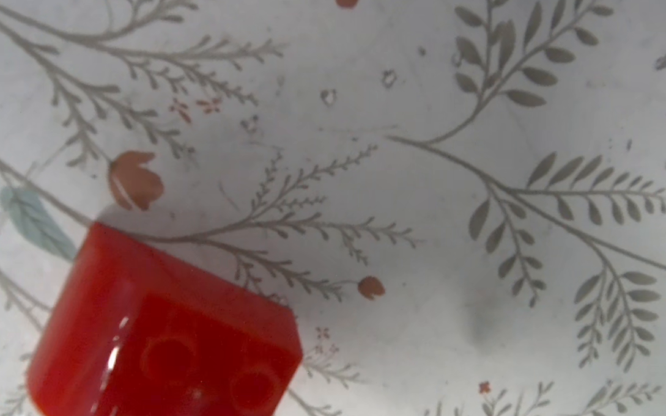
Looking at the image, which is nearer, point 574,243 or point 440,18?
point 440,18

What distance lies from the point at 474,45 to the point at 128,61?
75 mm

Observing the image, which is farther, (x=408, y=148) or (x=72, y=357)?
(x=408, y=148)

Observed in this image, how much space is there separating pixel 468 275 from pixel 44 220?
10.0 cm

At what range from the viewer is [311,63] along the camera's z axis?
0.090m

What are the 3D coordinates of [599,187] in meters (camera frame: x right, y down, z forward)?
(0.073, -0.005, 0.112)

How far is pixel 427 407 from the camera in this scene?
0.115 meters

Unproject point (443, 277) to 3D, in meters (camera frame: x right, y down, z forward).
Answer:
(0.029, 0.017, 0.108)

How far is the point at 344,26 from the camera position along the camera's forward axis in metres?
0.090

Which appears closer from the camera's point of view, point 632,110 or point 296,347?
point 296,347

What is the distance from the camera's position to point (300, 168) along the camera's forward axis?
9.4 cm

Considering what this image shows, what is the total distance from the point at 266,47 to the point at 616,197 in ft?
0.331

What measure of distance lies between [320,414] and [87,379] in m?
0.059

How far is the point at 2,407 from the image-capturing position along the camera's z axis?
9.0 centimetres

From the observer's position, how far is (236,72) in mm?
87

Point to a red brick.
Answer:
(164, 353)

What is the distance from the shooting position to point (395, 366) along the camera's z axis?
0.361 ft

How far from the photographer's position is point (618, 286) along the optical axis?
4.77 inches
